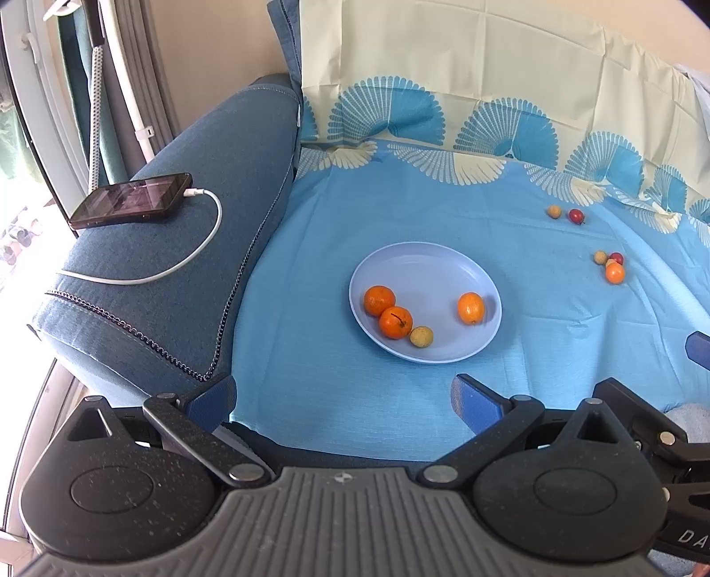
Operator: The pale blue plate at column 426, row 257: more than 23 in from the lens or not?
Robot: No
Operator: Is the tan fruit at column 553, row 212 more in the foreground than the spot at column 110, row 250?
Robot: No
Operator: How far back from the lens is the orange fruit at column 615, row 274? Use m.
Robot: 0.427 m
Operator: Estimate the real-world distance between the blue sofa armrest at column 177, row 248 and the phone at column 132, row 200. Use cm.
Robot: 9.5 cm
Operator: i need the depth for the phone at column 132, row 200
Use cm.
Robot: 30.2 cm
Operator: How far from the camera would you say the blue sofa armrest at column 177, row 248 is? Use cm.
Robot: 29.3 cm
